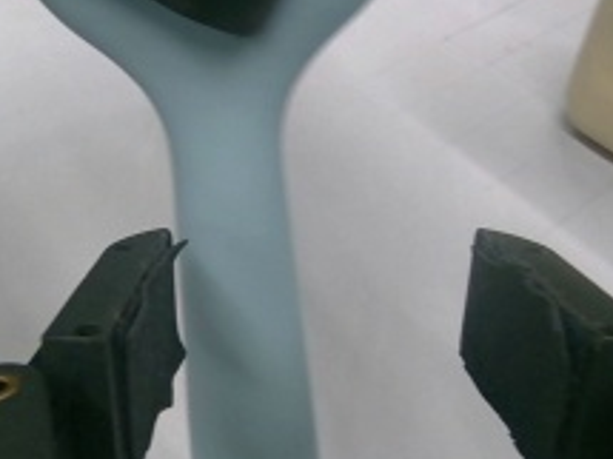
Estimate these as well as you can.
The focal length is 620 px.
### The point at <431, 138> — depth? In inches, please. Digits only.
11.4

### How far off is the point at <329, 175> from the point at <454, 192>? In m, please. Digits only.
0.054

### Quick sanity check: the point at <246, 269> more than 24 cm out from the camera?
no

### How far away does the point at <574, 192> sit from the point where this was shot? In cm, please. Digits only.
26.7

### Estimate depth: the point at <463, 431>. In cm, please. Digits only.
19.9

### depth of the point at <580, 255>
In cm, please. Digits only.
24.6

